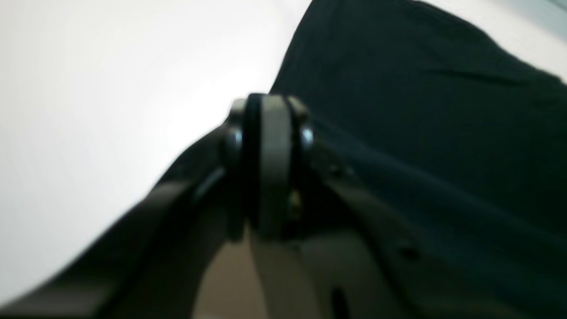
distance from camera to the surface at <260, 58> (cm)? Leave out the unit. 27.6
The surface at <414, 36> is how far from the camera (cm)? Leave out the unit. 34.2
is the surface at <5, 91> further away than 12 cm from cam Yes.
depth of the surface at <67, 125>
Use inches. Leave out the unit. 8.5
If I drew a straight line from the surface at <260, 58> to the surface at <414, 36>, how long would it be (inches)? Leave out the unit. 6.6
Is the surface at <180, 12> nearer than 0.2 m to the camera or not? No.
